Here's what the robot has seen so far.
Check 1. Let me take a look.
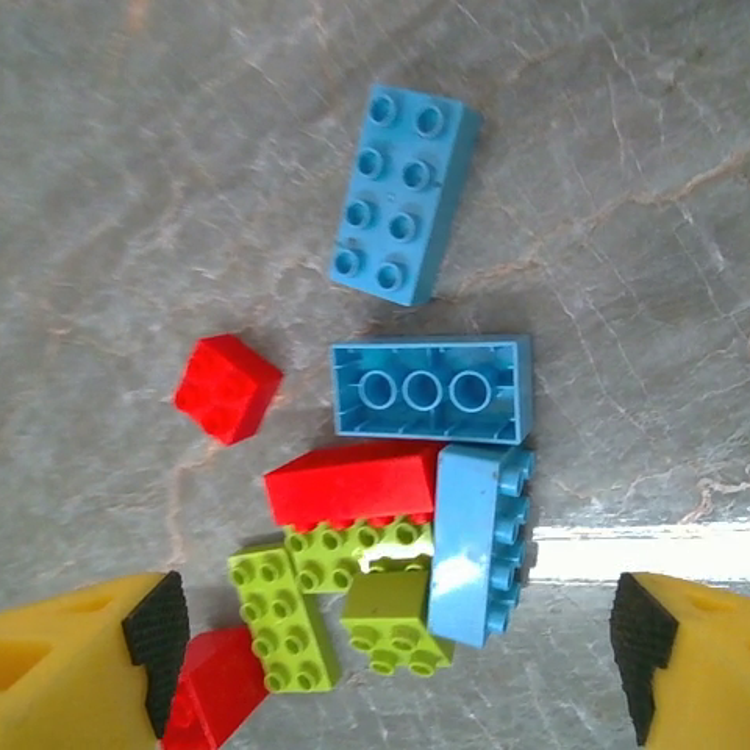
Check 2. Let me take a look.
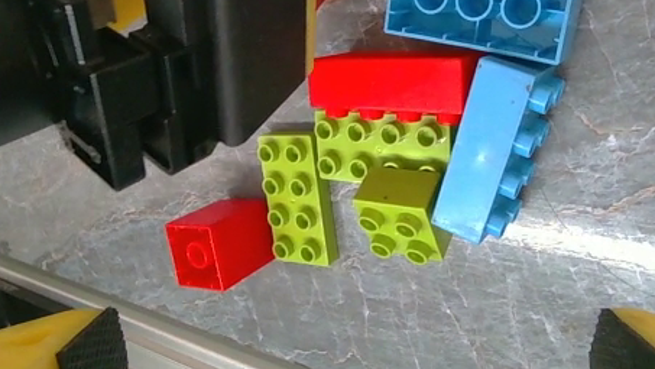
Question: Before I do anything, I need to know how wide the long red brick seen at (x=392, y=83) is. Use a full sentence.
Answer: For the long red brick seen at (x=392, y=83), the width is 2.2 centimeters.

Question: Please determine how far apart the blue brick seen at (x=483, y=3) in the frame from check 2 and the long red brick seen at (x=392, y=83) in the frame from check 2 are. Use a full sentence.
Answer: In the real scene, the blue brick seen at (x=483, y=3) in the frame from check 2 and the long red brick seen at (x=392, y=83) in the frame from check 2 are separated by 4.2 centimeters, point to point.

